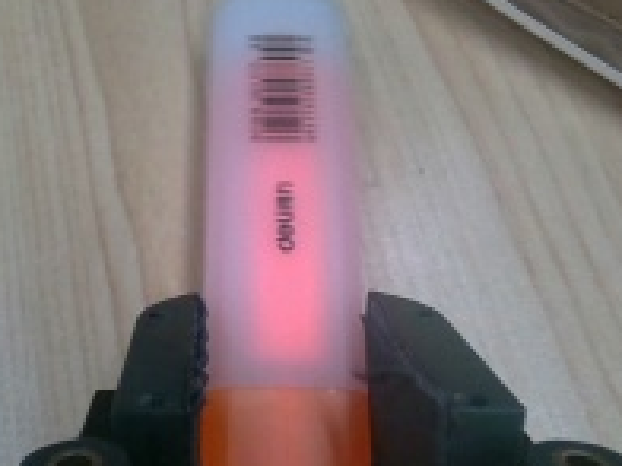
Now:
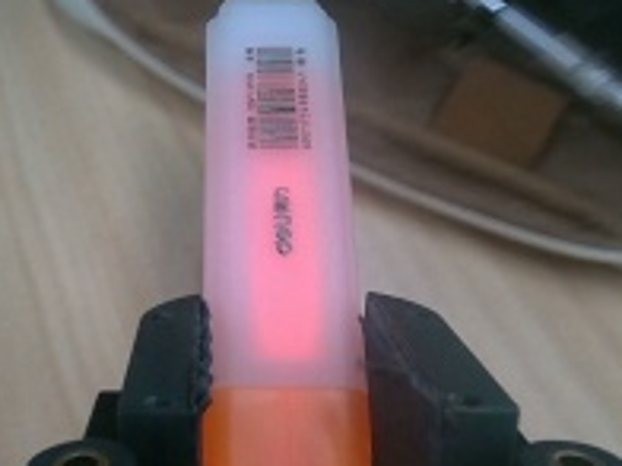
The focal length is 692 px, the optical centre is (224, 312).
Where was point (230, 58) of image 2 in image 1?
moved
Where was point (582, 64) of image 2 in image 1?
out of view
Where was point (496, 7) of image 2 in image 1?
out of view
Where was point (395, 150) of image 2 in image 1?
out of view
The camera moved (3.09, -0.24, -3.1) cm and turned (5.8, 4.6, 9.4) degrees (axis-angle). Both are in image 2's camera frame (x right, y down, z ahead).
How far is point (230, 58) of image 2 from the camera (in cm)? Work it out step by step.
Same point in image 1: it moved, so can't triangulate
Depth by eye ≈ 10.9 cm
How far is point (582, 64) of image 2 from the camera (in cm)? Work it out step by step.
Same point in image 1: out of view, so can't triangulate
Depth by eye ≈ 16.6 cm
